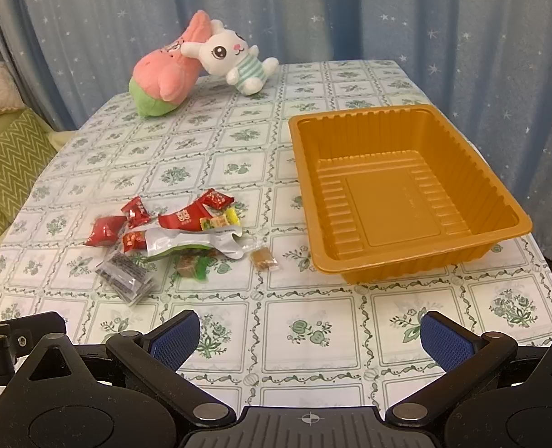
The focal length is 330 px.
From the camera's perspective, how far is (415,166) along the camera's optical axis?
17.46 inches

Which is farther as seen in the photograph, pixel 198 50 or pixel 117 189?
pixel 198 50

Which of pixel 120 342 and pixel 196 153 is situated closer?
pixel 120 342

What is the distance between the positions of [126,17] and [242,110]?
0.678 m

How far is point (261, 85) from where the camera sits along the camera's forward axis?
2.121 ft

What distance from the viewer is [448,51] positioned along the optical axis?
0.759 meters

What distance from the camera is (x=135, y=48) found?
3.178 feet

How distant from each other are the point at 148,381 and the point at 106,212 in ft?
1.551

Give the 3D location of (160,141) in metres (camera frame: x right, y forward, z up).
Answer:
(-0.216, 0.596, 0.153)

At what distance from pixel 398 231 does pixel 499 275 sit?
12.5 centimetres

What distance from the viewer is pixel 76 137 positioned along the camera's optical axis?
2.304 feet

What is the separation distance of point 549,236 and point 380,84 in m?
0.999

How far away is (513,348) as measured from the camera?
0.070 meters

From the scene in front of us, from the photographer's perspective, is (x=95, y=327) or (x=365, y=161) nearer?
(x=95, y=327)

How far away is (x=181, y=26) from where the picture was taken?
3.058 ft

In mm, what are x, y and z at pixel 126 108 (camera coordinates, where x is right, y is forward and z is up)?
(-380, 767, 289)

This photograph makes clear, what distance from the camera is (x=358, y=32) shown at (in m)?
0.800
